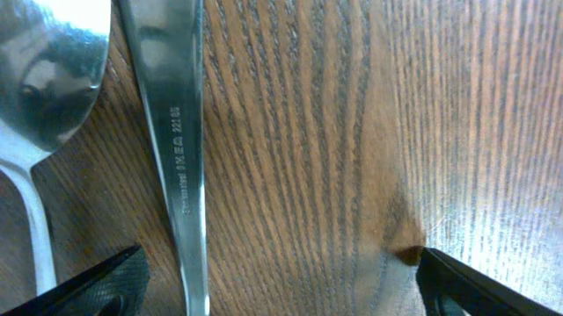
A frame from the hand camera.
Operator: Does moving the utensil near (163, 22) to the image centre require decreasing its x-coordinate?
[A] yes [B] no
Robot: [B] no
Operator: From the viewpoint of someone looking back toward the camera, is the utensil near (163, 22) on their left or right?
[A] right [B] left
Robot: [A] right
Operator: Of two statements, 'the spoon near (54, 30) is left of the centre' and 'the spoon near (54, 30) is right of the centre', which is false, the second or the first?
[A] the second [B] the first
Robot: [A] the second
